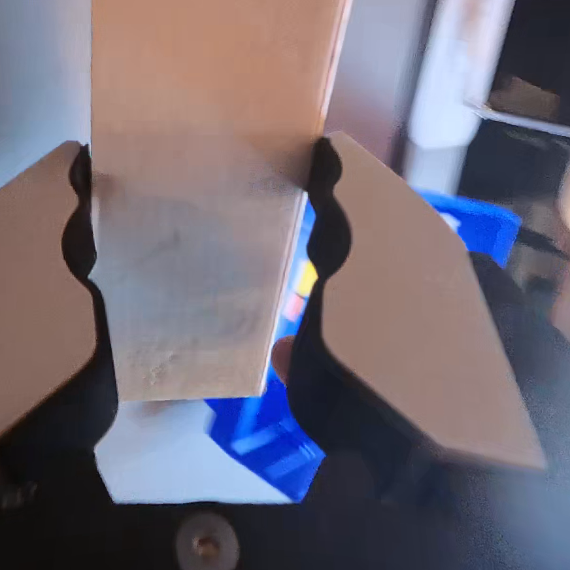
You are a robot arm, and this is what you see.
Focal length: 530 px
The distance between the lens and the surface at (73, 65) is 22.1 cm.
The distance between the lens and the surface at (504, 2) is 58.1 cm.
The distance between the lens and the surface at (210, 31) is 9.7 cm.
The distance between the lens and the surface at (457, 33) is 52.5 cm.
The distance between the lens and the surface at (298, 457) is 41.4 cm.
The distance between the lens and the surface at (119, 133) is 10.6 cm.
